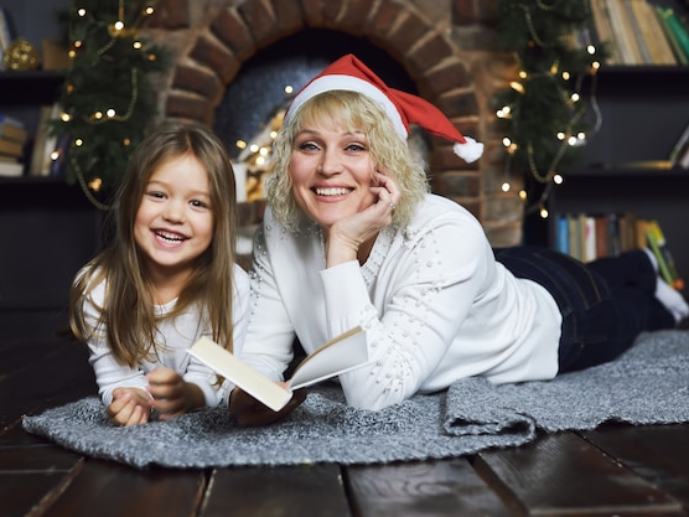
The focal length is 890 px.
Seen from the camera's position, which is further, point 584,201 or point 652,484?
point 584,201

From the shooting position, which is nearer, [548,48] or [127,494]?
[127,494]

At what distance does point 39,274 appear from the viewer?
11.9 feet

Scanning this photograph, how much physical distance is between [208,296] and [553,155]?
6.38 ft

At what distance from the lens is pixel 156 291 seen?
1.68m

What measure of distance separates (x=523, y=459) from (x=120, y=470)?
1.84ft

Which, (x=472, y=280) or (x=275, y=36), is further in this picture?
(x=275, y=36)

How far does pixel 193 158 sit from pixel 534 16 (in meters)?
1.92

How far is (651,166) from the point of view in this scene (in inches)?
136

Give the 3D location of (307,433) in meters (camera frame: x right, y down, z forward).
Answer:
(-0.06, 0.27, 1.37)

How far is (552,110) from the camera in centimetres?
319

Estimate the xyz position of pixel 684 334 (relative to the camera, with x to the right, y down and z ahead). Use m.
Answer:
(0.98, 0.22, 2.58)

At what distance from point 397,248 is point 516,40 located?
1.79 meters

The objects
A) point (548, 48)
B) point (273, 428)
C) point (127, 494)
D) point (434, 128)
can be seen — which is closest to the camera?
point (127, 494)

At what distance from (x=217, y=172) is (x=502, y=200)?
1938 millimetres

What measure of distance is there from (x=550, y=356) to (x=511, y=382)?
0.14 metres

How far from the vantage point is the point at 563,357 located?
195 centimetres

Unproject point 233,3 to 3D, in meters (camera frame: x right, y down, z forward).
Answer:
(-0.41, -0.93, 3.26)

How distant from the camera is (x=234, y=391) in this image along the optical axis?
1405mm

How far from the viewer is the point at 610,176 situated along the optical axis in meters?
3.58

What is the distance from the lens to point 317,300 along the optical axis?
169 cm

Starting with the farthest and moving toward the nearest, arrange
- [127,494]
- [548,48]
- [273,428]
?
[548,48], [273,428], [127,494]

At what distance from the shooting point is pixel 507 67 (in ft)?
11.0
